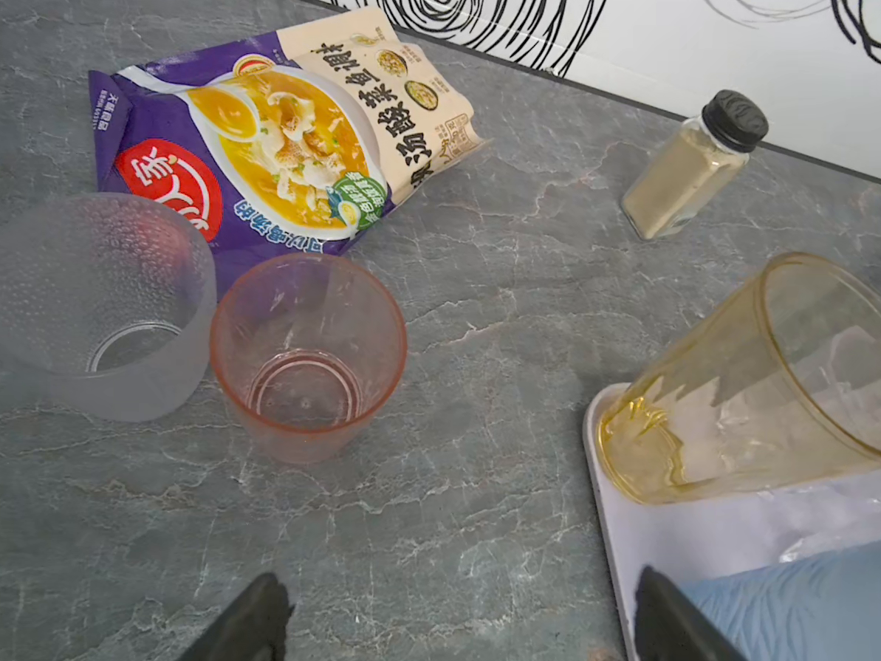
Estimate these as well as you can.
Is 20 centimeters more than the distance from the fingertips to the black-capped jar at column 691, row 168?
No.

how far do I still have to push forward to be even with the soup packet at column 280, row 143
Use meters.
0.260 meters.

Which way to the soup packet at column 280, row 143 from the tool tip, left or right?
Left.

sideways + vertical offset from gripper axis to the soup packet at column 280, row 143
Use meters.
0.110 meters to the left and 0.036 meters up.

